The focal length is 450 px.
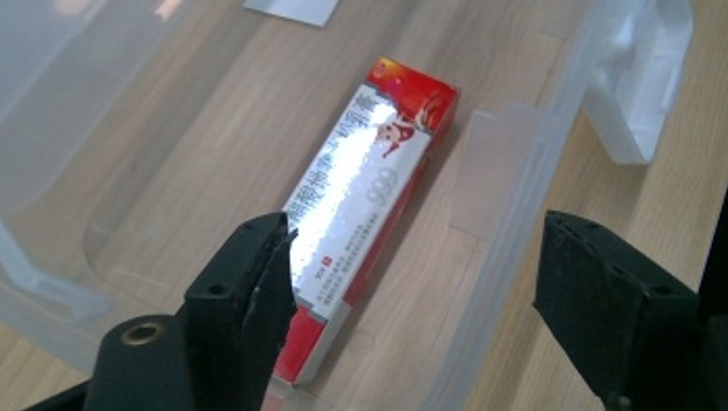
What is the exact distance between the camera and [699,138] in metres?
0.21

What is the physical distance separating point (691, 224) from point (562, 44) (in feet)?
0.36

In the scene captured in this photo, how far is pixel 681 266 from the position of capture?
0.631 ft

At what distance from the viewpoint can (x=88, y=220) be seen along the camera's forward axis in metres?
0.22

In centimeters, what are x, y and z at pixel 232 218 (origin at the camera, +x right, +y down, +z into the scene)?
(-6.3, 0.6, 21.8)

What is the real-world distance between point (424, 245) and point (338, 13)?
0.14 metres

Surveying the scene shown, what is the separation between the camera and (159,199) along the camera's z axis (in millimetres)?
225

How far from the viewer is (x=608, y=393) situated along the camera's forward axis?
76 millimetres

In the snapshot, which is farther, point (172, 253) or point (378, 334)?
point (172, 253)

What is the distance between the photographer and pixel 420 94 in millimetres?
202

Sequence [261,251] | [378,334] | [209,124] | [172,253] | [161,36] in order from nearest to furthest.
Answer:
[261,251], [378,334], [172,253], [209,124], [161,36]

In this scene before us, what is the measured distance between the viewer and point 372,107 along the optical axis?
20.1cm

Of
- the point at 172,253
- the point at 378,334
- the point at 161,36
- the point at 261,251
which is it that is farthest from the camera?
the point at 161,36

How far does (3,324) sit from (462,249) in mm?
214

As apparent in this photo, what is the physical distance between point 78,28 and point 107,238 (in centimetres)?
14.1

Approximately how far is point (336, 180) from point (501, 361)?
0.334ft

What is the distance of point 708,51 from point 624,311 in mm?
229

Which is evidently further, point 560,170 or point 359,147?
point 560,170

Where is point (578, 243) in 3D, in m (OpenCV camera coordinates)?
(0.041, 0.007, 0.087)

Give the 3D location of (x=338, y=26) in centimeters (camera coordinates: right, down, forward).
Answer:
(-1.4, -10.1, 25.8)

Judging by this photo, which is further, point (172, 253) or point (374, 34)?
point (374, 34)

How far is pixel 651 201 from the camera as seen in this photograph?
0.20m

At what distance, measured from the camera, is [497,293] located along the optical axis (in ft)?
0.64
